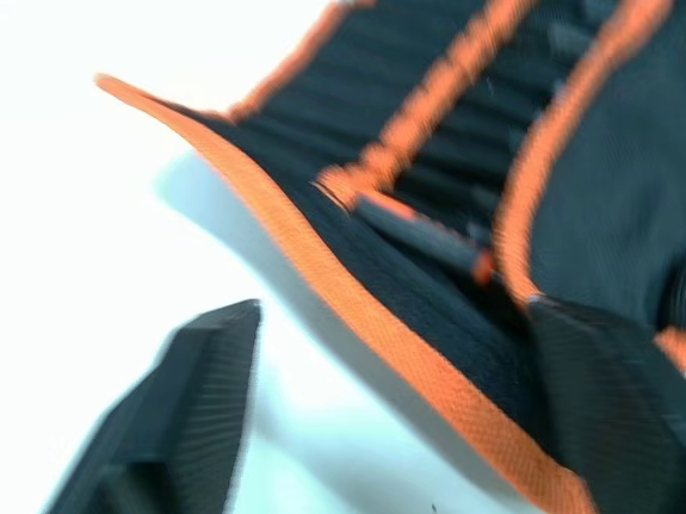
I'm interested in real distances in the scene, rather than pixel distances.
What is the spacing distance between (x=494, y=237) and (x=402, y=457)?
0.056 metres

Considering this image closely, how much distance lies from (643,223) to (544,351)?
0.054 meters

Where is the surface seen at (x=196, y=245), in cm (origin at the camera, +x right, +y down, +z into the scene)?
(-4.5, -0.4, 14.7)

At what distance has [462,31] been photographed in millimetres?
173

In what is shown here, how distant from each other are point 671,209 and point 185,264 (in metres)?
0.136

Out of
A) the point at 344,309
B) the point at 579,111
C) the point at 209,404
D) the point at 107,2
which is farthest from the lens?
the point at 107,2

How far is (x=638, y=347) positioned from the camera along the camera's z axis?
0.064m

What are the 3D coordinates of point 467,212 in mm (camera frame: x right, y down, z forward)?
(31, -11, 119)

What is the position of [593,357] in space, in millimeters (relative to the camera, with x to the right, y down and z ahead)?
(37, 15, 68)

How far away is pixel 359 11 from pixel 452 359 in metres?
0.159

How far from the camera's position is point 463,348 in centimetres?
9.3

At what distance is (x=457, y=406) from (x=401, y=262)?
0.111ft

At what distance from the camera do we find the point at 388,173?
0.434ft

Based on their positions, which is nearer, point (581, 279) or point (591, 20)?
point (581, 279)

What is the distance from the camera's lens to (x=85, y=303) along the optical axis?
5.57 inches

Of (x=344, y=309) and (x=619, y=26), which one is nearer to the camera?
(x=344, y=309)

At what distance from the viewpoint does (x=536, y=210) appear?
0.108 meters

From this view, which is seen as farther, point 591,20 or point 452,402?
point 591,20

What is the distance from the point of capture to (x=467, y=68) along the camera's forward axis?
16.3 centimetres

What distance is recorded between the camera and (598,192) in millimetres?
113

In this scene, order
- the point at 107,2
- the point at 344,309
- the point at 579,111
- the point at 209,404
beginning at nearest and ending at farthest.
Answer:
1. the point at 209,404
2. the point at 344,309
3. the point at 579,111
4. the point at 107,2

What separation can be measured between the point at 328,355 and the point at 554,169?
0.242ft

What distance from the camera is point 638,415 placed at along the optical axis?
0.059 m
